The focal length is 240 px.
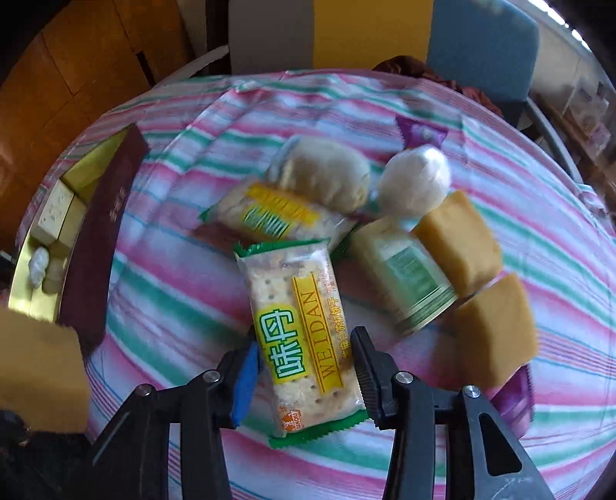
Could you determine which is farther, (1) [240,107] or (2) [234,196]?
(1) [240,107]

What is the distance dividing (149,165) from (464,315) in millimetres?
356

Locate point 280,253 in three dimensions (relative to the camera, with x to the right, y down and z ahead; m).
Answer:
(-0.013, -0.008, 0.116)

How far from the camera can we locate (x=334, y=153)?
0.517ft

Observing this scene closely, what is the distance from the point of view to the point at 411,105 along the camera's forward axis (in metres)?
0.24

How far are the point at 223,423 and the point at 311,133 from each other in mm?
256

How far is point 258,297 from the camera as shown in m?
0.11

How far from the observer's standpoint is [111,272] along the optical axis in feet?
0.58

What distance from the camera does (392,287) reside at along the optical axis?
0.425 feet

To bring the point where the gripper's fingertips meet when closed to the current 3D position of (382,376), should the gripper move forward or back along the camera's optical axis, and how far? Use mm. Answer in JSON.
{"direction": "back", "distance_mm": 50}

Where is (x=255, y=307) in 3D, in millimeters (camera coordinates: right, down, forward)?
(-24, 18, 110)

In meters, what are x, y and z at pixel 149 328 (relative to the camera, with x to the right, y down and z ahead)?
(-0.124, 0.046, 0.153)

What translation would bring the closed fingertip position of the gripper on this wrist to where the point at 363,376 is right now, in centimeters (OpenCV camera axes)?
(2.3, 0.9, -3.8)

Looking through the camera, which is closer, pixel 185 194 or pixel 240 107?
pixel 185 194

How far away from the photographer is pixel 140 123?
323 mm

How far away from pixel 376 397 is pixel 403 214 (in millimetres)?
119

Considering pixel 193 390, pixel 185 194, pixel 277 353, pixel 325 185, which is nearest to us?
pixel 193 390

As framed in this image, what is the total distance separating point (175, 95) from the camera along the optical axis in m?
0.34

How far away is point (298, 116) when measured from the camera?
240mm

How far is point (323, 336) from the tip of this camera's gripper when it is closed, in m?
0.02

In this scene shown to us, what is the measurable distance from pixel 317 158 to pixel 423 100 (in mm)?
231

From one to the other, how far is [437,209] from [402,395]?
0.421 feet

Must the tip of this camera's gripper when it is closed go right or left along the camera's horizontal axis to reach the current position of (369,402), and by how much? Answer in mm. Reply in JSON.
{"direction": "right", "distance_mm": 23}

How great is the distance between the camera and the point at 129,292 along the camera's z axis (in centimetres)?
16.6

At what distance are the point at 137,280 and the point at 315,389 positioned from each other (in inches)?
6.85

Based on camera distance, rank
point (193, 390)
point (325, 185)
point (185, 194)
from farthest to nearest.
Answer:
point (185, 194) → point (325, 185) → point (193, 390)

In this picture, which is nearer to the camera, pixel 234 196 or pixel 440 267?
pixel 440 267
